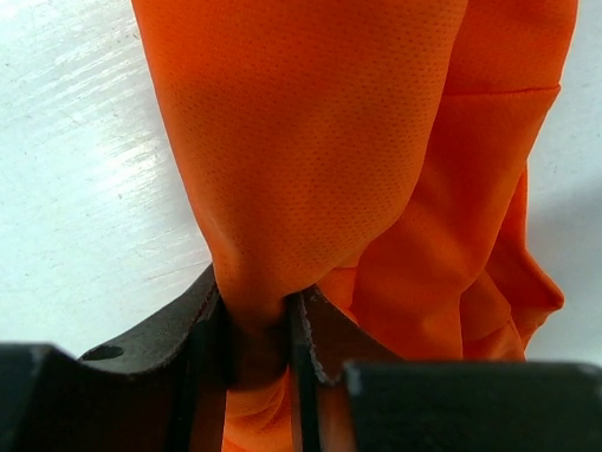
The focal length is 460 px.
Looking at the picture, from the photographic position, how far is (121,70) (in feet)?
0.423

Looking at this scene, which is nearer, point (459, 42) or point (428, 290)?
point (459, 42)

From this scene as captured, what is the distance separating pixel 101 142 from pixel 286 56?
7.8cm

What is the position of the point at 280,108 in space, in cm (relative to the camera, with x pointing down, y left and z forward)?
(-2.4, 0.4, 9.3)

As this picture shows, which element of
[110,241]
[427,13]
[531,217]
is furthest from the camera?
[531,217]

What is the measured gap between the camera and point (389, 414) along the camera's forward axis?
0.032 meters

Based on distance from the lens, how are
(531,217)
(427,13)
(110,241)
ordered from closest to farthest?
1. (427,13)
2. (110,241)
3. (531,217)

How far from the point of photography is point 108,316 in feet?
0.581

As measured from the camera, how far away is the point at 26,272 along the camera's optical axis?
161 mm

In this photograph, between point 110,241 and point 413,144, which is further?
point 110,241

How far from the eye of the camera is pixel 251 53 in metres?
0.090

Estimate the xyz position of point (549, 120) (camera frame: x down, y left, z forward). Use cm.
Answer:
(-3.6, -8.5, 16.0)

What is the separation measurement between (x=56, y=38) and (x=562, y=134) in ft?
0.542

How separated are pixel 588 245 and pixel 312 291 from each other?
0.142m

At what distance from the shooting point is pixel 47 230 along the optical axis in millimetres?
153

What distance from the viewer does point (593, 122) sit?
16.4 centimetres

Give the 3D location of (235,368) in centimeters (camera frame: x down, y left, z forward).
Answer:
(3.7, 1.7, 12.1)

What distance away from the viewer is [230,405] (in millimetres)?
129

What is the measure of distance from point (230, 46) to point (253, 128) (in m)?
0.017

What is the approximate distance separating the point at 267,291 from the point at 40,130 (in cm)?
8.7

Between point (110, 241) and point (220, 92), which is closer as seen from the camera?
point (220, 92)

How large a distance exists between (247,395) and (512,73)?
11.4 centimetres

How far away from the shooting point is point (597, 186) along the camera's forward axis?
7.08 inches
